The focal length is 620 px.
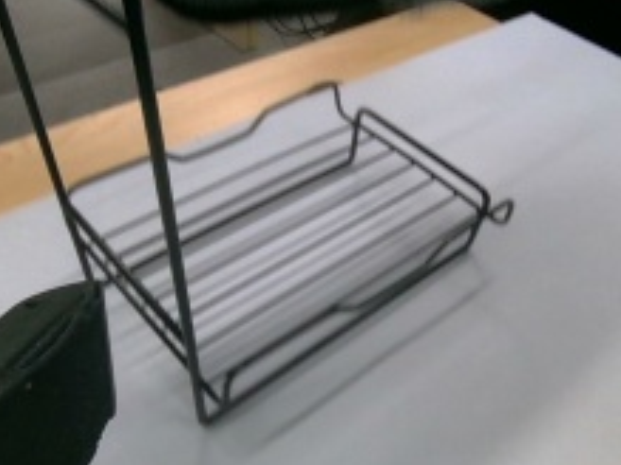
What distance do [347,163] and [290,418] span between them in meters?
0.204

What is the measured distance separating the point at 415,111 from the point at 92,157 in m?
0.247

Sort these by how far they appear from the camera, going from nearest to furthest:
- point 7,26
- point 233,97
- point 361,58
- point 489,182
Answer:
point 7,26, point 489,182, point 233,97, point 361,58

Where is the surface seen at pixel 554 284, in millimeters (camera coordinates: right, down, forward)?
(145, 31, 363)

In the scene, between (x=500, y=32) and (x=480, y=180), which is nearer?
(x=480, y=180)

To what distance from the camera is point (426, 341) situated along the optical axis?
32.6 centimetres

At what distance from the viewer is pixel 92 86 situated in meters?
1.596

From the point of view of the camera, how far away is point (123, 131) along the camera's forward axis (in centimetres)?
47.2

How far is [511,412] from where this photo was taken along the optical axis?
0.297m

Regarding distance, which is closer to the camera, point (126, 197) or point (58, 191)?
point (58, 191)

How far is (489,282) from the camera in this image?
0.362 m

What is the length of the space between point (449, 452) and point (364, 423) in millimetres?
41

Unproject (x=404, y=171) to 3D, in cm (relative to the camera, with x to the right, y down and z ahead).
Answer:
(6.5, -4.2, 43.4)

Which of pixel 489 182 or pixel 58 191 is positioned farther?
pixel 489 182

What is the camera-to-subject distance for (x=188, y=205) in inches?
15.39

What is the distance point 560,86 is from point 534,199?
17.1 centimetres

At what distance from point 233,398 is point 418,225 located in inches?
6.69

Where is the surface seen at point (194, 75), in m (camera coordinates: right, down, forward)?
(-0.311, -0.419, 1.677)

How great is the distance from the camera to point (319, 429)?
283 millimetres

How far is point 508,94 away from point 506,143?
7.5 cm

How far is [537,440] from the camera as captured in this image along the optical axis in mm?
287

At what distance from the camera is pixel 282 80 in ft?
1.765

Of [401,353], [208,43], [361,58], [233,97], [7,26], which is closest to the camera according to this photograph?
[7,26]
